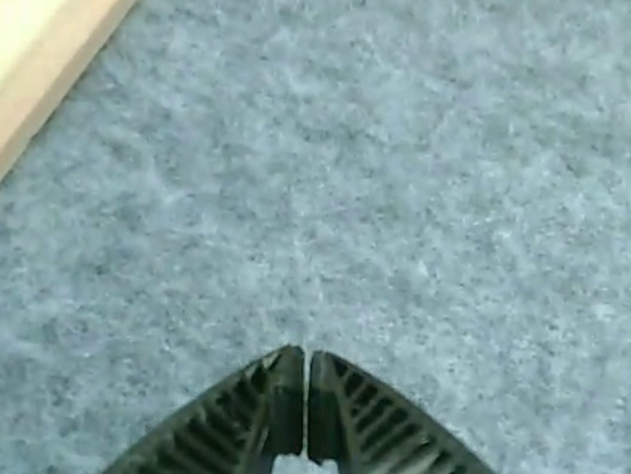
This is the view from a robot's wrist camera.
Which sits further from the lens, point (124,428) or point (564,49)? point (564,49)
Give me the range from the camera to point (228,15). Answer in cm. 18.1 cm
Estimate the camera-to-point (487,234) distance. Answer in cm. 17.0 cm
